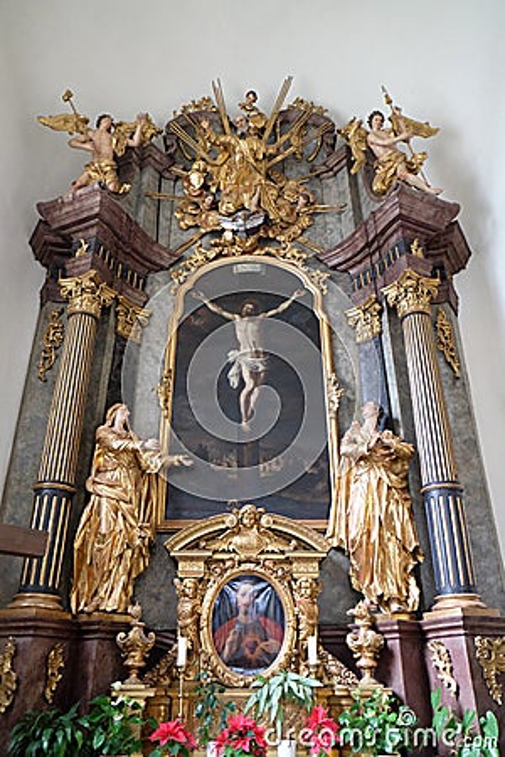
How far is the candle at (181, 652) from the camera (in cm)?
577.9
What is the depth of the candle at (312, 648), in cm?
606.2
